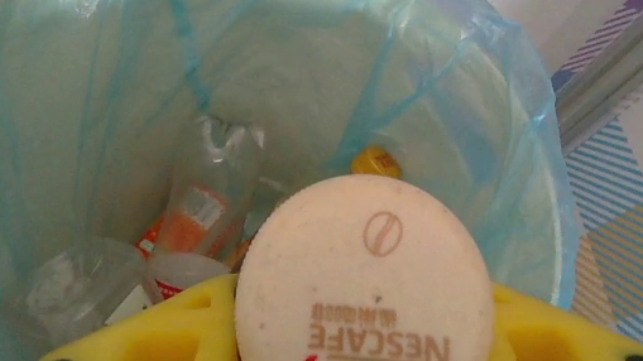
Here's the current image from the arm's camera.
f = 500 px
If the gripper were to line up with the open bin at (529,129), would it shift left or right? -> right
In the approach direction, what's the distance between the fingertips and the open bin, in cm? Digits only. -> 14
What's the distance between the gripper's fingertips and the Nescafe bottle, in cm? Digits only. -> 3
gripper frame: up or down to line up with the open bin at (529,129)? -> down
